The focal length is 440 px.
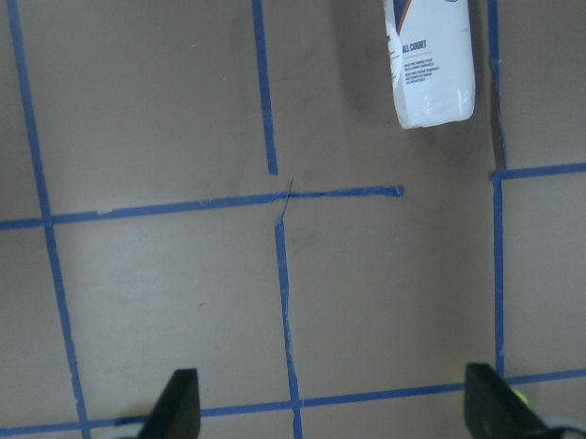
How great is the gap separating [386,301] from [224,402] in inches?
8.62

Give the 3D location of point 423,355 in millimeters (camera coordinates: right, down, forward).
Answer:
(149, 155, 496)

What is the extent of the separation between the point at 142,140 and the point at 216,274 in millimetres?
161

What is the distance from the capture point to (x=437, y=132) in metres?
0.46

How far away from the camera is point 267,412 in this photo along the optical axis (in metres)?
0.51

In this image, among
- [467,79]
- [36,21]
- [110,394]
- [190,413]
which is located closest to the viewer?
[190,413]

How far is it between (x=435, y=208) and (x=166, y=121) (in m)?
0.30

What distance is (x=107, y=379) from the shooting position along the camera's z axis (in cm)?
49.5

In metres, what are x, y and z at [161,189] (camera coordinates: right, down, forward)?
(-0.139, -0.032, 0.461)

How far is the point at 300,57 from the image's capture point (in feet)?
1.45

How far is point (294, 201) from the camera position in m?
0.47

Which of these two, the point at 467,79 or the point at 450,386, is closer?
the point at 467,79

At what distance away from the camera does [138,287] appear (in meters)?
0.48

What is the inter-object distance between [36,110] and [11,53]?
60 mm

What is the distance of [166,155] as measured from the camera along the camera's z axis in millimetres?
456

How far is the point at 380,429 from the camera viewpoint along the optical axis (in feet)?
1.68

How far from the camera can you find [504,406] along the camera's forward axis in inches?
4.59

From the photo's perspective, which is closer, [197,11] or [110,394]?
[197,11]

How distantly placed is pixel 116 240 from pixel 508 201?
1.390 ft

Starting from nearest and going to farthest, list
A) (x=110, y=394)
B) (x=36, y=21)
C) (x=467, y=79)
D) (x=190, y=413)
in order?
(x=190, y=413), (x=467, y=79), (x=36, y=21), (x=110, y=394)

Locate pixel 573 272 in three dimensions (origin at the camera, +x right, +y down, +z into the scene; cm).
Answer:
(31.2, 5.9, 48.3)

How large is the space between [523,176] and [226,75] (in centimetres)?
33.0

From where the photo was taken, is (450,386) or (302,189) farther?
(450,386)
